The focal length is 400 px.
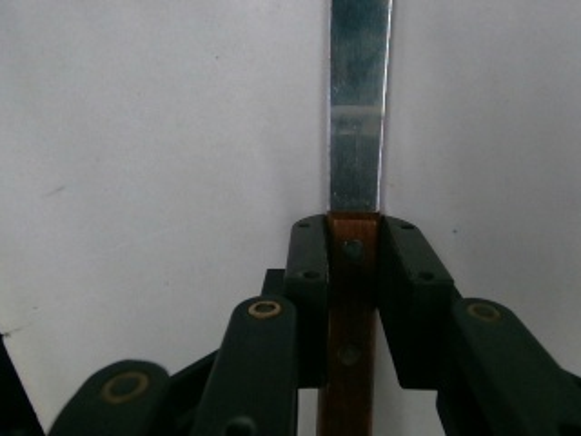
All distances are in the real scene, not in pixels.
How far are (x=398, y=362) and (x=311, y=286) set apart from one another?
0.077 feet

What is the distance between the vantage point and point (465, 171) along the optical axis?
101 millimetres

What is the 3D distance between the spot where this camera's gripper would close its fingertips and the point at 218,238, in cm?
3.4

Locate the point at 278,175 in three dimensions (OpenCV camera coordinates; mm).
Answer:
(-3, -11, 103)

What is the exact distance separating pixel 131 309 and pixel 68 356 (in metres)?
0.023

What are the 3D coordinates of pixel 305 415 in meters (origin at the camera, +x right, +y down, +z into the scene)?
(0.004, 0.048, 0.096)

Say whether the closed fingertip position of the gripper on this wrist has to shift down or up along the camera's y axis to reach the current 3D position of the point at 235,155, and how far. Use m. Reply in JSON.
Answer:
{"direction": "up", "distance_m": 0.023}

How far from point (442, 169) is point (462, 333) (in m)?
0.053

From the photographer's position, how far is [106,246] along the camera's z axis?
0.107 meters

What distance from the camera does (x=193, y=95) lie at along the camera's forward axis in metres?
0.100

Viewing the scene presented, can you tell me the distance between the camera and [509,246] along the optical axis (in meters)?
0.104

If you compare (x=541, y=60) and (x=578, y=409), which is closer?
(x=578, y=409)

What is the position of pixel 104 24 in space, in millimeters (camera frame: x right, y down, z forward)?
(-45, -47, 98)

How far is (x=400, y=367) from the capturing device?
0.072 m

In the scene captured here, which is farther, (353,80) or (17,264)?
(17,264)

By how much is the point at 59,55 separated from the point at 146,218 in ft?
0.148

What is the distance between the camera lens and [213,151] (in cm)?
10.2

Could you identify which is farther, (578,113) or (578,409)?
(578,113)

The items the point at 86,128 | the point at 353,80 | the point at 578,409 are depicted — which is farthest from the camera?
the point at 86,128

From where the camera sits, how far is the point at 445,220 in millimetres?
104

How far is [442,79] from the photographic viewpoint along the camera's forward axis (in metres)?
0.098

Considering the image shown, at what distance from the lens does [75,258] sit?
0.108 metres

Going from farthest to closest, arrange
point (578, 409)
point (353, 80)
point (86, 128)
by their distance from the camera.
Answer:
point (86, 128)
point (353, 80)
point (578, 409)

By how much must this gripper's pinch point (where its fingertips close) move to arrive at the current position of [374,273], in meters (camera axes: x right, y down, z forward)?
(0.004, 0.006, -0.025)

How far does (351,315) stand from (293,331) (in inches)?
1.19

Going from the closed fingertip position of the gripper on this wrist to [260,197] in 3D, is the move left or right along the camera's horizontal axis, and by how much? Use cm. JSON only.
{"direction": "left", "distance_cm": 2.3}

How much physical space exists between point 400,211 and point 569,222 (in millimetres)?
51
